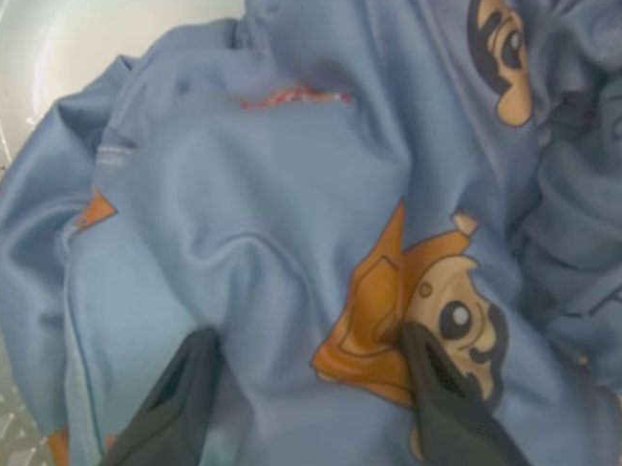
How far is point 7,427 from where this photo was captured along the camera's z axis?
11.4cm

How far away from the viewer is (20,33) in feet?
0.39

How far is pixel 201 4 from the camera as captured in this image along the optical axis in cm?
12.1

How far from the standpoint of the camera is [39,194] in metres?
0.11

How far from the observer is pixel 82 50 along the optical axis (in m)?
0.12

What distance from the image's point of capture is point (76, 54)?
0.402ft

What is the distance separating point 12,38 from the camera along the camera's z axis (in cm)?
11.9

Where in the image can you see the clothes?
(282, 233)
